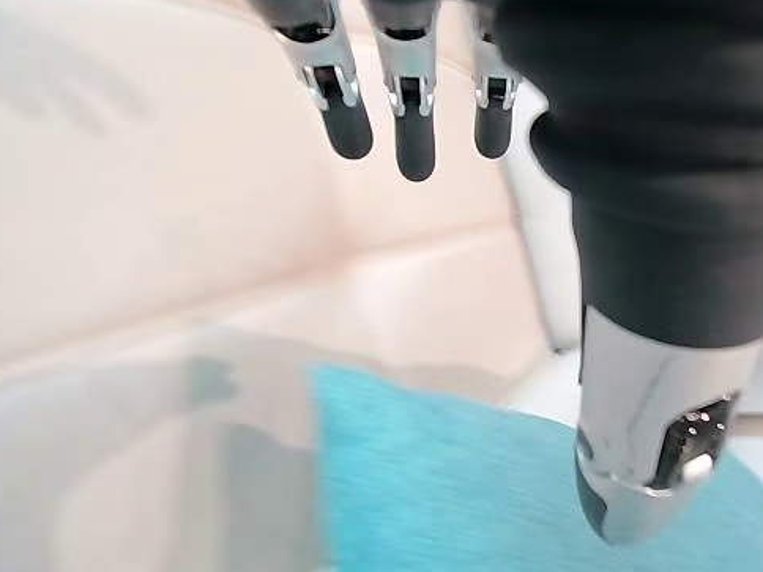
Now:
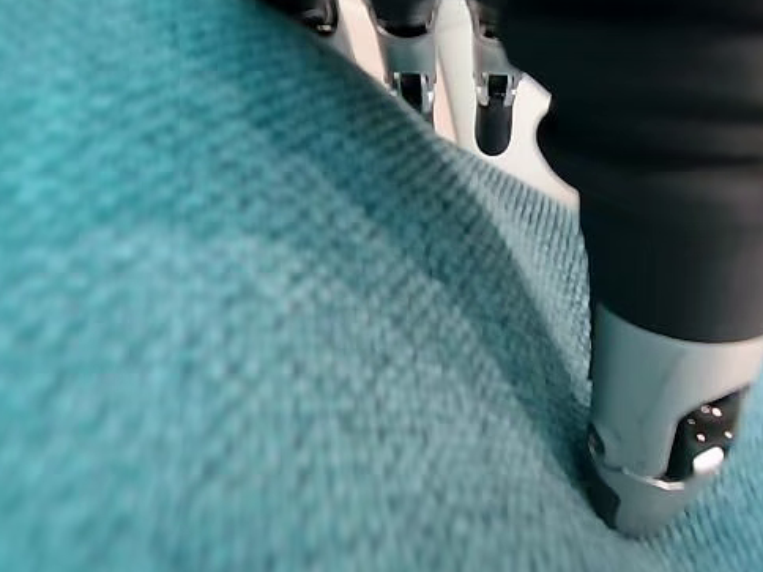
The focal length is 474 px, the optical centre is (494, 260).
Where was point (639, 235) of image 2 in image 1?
on the gripper
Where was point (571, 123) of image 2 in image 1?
on the gripper
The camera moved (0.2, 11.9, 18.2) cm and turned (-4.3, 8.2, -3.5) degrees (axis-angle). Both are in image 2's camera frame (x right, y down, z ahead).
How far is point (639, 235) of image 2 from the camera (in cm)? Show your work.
In image 1: it moves with the camera, so can't triangulate
Estimated depth ≈ 5.8 cm
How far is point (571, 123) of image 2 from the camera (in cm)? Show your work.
In image 1: it moves with the camera, so can't triangulate
Estimated depth ≈ 6.2 cm
